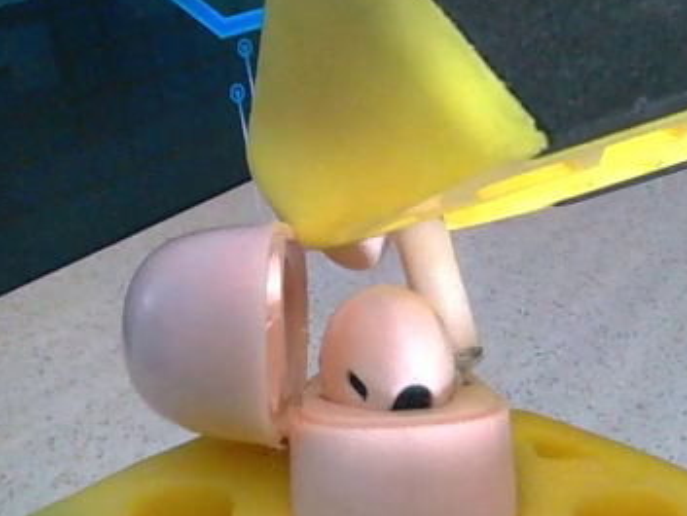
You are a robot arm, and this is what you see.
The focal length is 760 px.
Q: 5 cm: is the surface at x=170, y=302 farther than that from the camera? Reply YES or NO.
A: YES
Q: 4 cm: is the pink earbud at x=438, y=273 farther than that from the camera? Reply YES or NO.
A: YES
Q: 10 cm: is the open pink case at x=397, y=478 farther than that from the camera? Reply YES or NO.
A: NO
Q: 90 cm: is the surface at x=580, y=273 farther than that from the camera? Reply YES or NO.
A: NO
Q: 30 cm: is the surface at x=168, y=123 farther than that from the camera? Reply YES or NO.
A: YES
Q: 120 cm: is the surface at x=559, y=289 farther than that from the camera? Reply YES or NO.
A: NO
